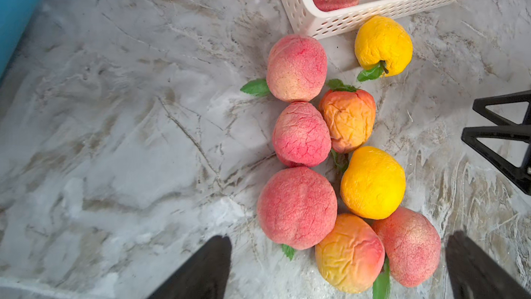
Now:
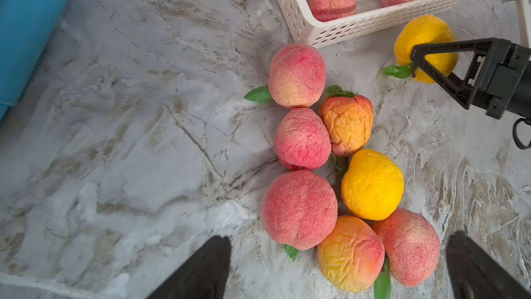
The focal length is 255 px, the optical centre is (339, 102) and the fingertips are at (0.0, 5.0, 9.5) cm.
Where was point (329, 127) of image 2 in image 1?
[330, 123]
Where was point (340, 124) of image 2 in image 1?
[341, 120]
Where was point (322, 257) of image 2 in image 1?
[320, 257]
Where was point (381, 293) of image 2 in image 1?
[379, 293]
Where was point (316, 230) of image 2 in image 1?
[315, 231]
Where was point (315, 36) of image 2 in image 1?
[316, 27]
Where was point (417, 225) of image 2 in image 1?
[418, 225]
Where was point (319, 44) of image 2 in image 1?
[320, 35]
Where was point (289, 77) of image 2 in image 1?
[289, 69]
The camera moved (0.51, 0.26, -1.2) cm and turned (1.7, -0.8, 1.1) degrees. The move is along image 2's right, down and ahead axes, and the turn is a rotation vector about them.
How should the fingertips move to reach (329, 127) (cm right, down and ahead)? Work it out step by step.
In image 1: (330, 123)
Lens distortion: small
With the camera's turn undone = (330, 123) rotated by (-1.7, 0.8, -1.1) degrees = (334, 131)
Shift in x = 334 - 329 = 5 px, too small to triangulate
Estimated depth ≈ 28.2 cm
Right of the camera ≈ -1.0 cm
Down from the camera ≈ 2.6 cm
Offset = (right, down, depth) - fingertips = (-1.0, 2.6, 28.2) - (0.0, 5.0, 9.5) = (-1.0, -2.4, 18.7) cm
If I closed now, would that point be between the fingertips? no
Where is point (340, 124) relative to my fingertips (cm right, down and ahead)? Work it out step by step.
In image 1: (341, 120)
Lens distortion: small
With the camera's turn undone = (341, 120) rotated by (-1.7, 0.8, -1.1) degrees = (345, 128)
Shift in x = 345 - 340 = 5 px, too small to triangulate
Estimated depth ≈ 27.6 cm
Right of the camera ≈ 0.1 cm
Down from the camera ≈ 2.2 cm
Offset = (right, down, depth) - fingertips = (0.1, 2.2, 27.6) - (0.0, 5.0, 9.5) = (0.1, -2.8, 18.1) cm
If I closed now, would that point be between the fingertips? no
